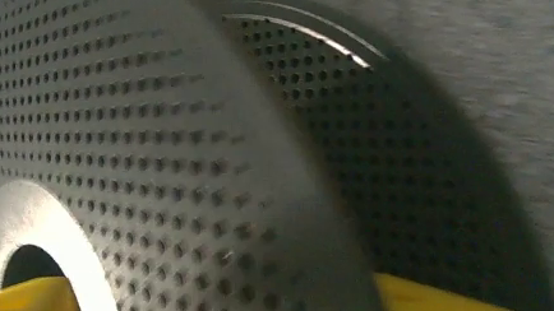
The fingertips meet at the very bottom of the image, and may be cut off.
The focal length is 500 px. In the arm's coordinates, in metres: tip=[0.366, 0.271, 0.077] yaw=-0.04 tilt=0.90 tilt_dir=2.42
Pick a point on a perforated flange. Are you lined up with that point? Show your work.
Perforated flange: at (435, 205)
Spot straight below the gripper: (209, 298)
Offset right in the image ≈ 0.023 m
Offset up in the image ≈ 0.014 m
Image right, in the arm's axes = (cos(yaw), sin(yaw)) = (cos(-0.04), sin(-0.04)) = (0.999, -0.040)
Image up, in the arm's axes = (-sin(yaw), cos(yaw)) = (0.040, 0.999)
Move = offset right × image right + offset up × image up = 0.023 × (0.999, -0.040) + 0.014 × (0.040, 0.999) = (0.024, 0.013) m
Target = tip + move = (0.366, 0.271) + (0.024, 0.013) = (0.390, 0.284) m
Length of the move = √(0.024² + 0.013²) = 0.027 m
Lined up (within 0.02 m)? 0.027 ≥ 0.02, so no
